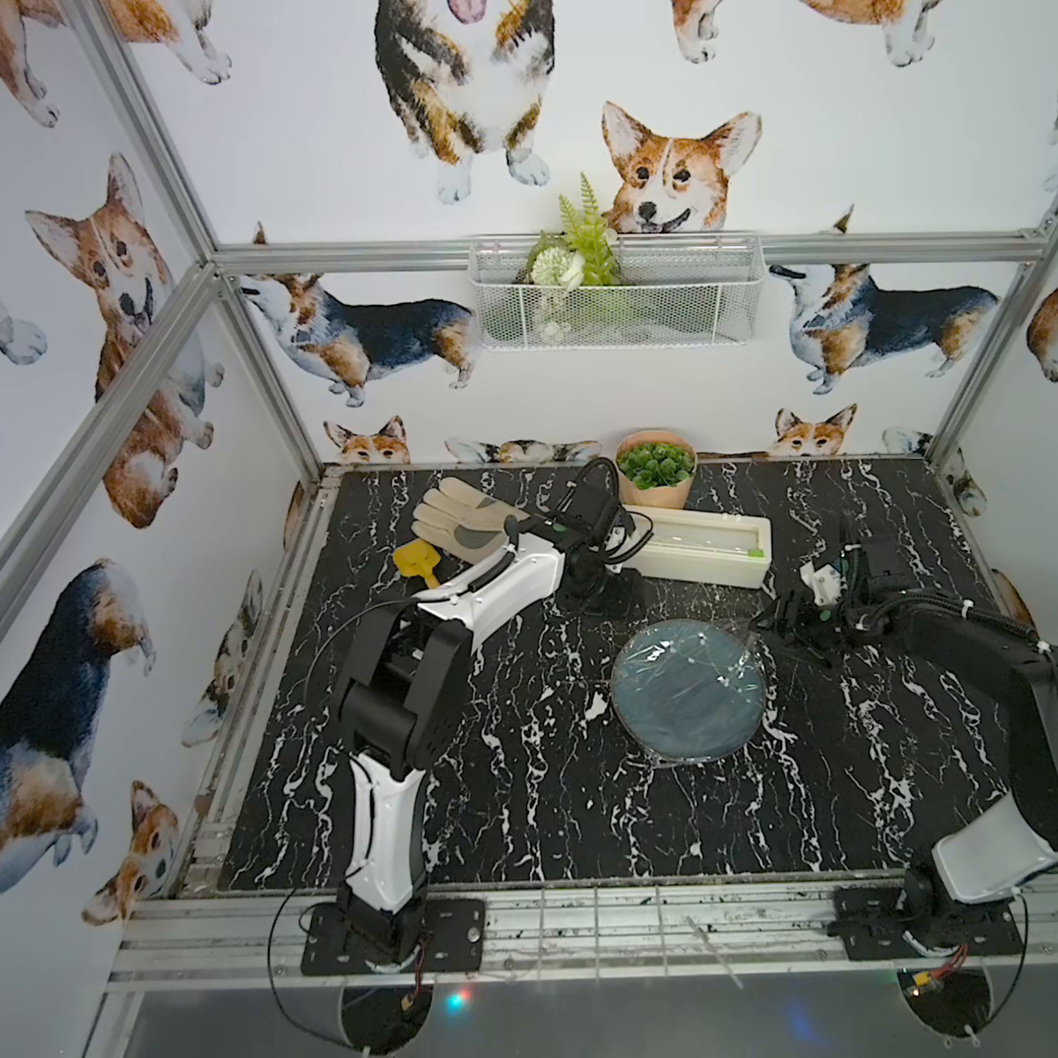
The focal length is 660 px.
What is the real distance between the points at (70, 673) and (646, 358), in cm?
87.8
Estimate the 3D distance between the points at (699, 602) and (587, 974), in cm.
52.0
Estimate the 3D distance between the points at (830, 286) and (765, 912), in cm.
87.4
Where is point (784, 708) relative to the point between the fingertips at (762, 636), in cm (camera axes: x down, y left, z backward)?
10.1, -3.0, 0.6
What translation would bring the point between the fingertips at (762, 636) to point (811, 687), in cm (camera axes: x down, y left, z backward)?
7.7, -7.5, -1.5
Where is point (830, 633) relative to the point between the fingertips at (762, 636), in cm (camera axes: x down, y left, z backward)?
-2.4, -5.5, 12.0
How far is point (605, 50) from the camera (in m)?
0.781
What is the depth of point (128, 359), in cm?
77.7
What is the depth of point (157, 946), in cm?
76.3
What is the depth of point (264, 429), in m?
1.143
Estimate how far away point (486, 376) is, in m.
1.139
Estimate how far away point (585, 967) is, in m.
0.742
